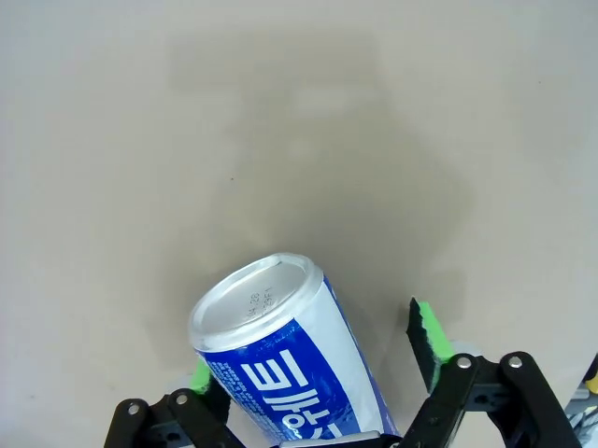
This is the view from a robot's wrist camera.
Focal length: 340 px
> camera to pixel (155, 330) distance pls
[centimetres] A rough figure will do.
Roughly 15 centimetres
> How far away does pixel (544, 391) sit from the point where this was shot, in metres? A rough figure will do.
Roughly 0.08 metres
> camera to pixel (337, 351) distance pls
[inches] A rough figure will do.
Roughly 4 inches
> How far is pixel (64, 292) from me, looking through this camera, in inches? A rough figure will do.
Roughly 5 inches
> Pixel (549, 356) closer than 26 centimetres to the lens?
Yes
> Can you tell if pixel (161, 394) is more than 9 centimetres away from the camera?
Yes
